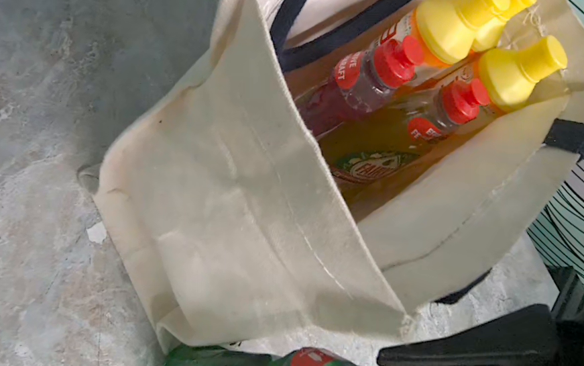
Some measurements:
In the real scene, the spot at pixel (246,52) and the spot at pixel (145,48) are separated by 27.6 cm, point to point.
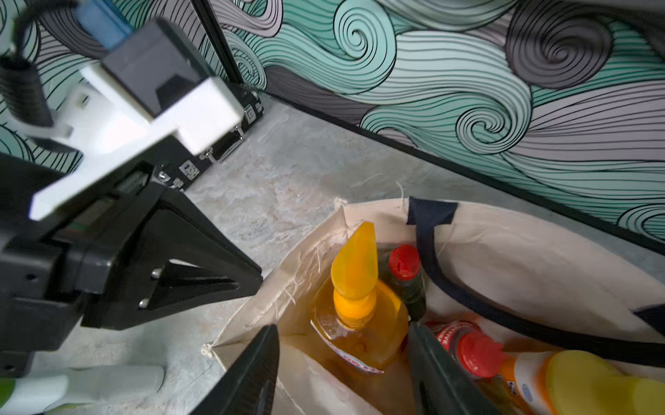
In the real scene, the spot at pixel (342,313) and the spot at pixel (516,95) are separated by 43.2 cm, point to point.
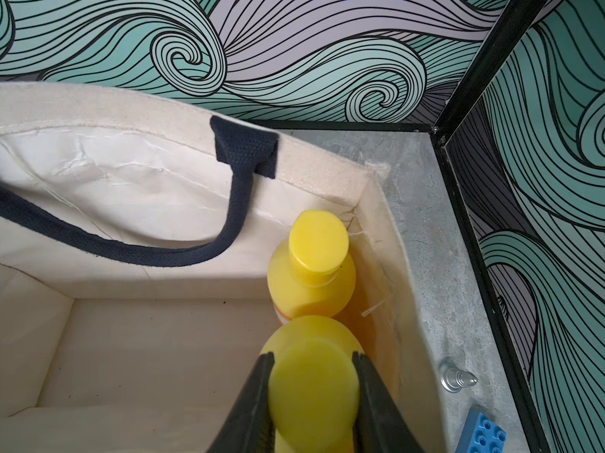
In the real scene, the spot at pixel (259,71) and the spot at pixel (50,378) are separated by 46.6 cm, point to point.
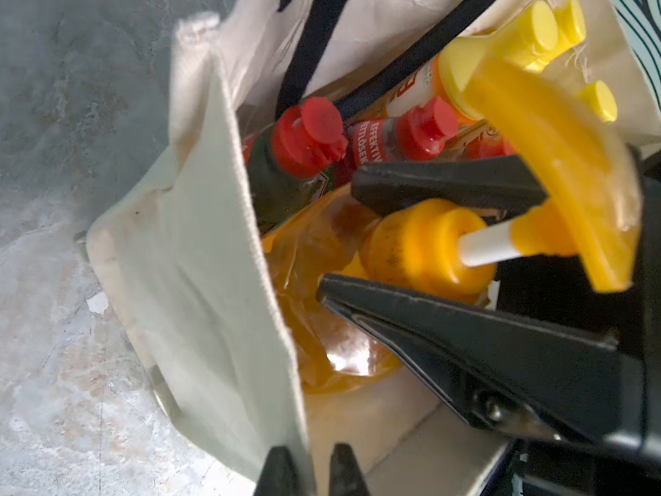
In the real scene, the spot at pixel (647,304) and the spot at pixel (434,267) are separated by 5.5 cm, point to point.
